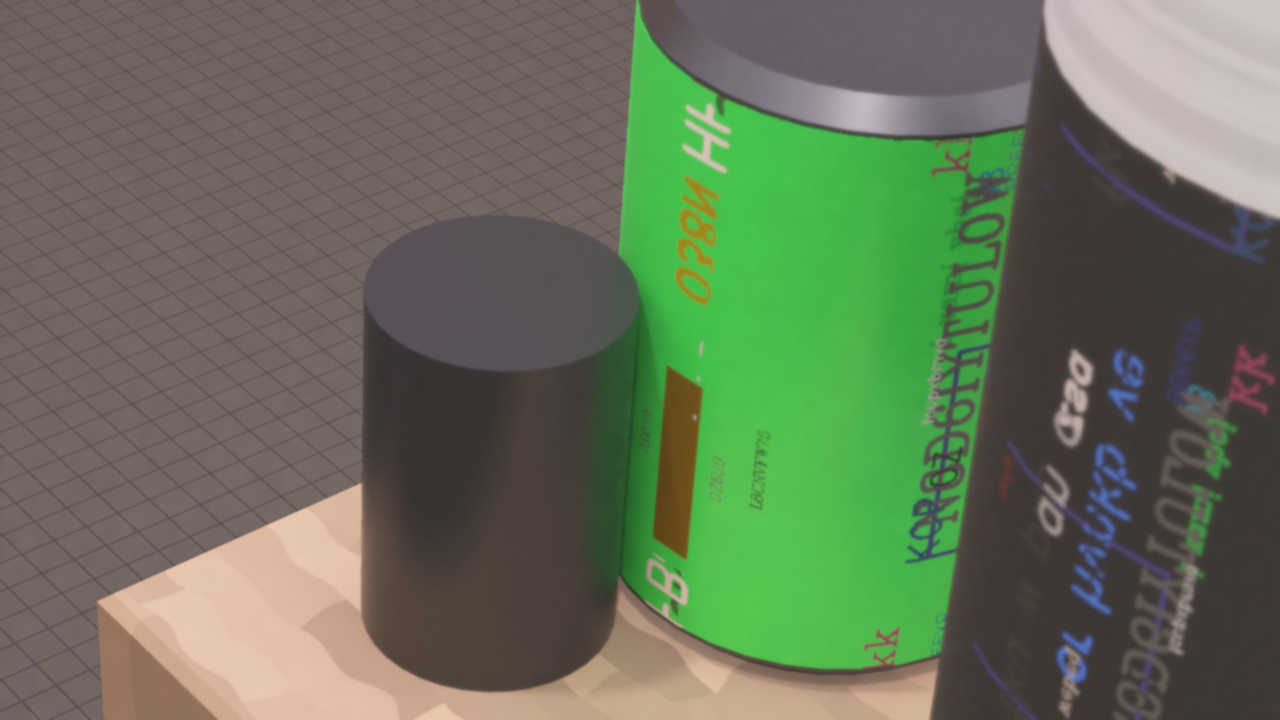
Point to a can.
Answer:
[813,313]

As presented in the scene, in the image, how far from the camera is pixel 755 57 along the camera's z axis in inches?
16.94

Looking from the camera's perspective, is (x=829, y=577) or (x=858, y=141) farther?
(x=829, y=577)

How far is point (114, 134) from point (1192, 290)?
1.901 metres

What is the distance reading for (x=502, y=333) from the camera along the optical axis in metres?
0.450

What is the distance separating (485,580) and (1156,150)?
0.561 ft

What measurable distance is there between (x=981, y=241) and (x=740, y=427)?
49mm

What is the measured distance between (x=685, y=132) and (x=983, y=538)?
3.51 inches

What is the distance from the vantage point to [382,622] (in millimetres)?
482

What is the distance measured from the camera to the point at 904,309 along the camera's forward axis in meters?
0.441

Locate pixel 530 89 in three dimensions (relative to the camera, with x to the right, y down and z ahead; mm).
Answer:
(-83, -206, 2261)

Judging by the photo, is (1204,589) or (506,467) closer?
(1204,589)

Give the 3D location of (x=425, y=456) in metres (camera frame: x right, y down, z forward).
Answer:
(-0.033, 0.015, 0.455)

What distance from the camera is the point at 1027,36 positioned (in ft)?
1.445

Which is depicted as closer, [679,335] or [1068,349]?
[1068,349]

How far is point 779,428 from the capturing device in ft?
1.495

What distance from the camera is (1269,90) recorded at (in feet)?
1.024

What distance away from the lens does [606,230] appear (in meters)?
2.109
